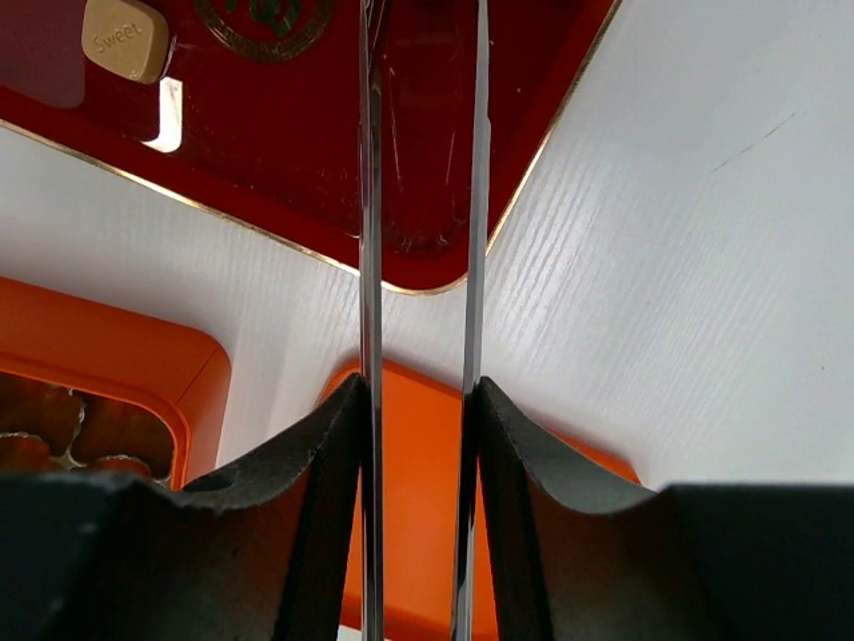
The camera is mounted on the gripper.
The tan square sideways from the fingers: how far? Tell me briefly.
That's 10.6 cm left.
Gripper pointing at the red tray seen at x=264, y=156 with under 3.1 cm of offset from its axis? (Y/N)
N
How much further along its pointing direction must the tool tip go to reach the level of the red tray? Tell me briefly.
I'd say 10.7 cm.
From the fingertips, how far forward (along the gripper axis) is the tan square? Tell me briefly.
11.4 cm from the fingertips.
